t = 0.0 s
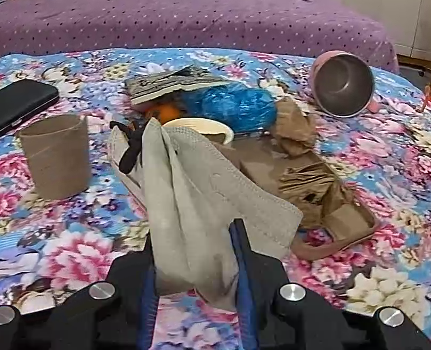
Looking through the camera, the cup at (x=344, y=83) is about 389 mm away.
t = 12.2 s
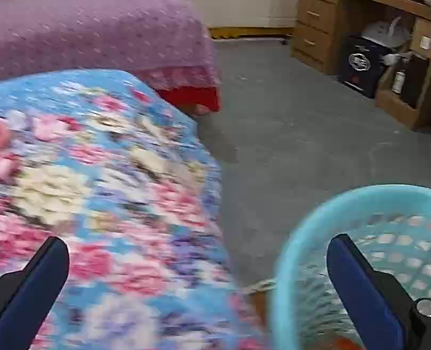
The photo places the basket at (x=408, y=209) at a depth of 263 mm.
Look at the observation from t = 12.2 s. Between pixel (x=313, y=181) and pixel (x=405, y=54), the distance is 1001 mm.
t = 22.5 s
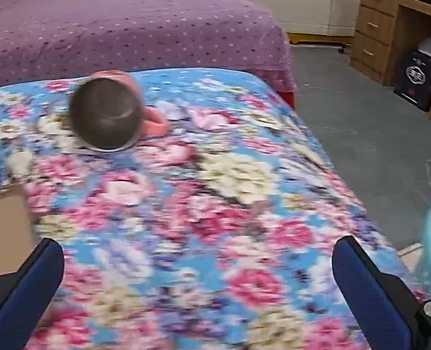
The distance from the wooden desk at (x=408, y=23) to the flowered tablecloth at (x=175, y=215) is 2104 mm.
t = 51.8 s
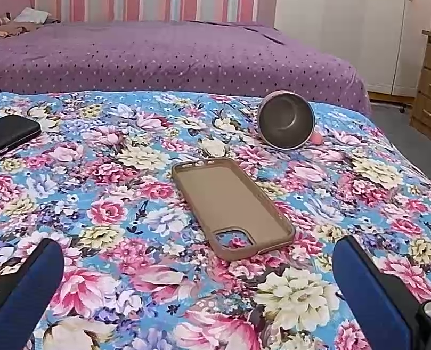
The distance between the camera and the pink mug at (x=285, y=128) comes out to 462 mm.
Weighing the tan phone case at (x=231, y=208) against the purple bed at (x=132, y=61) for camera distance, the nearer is the tan phone case.
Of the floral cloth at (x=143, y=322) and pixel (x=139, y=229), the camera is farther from pixel (x=139, y=229).
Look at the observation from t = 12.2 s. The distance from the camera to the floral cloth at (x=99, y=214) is 218 mm.
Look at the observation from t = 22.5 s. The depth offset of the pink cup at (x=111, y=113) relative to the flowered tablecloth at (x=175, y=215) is 81 mm.
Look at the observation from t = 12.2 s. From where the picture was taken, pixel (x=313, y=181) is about 1096 mm away.
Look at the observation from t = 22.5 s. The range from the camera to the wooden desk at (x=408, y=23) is 1647 mm.
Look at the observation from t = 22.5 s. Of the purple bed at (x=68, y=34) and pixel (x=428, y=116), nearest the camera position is the purple bed at (x=68, y=34).
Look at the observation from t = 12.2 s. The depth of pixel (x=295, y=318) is 165 mm.
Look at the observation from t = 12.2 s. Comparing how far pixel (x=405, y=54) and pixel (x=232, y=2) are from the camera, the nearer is pixel (x=405, y=54).
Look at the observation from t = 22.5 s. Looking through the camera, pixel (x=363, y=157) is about 1238 mm away.
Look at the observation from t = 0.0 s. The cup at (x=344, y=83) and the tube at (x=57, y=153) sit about 343 mm from each other.
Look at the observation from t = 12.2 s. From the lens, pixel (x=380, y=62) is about 1609 mm away.
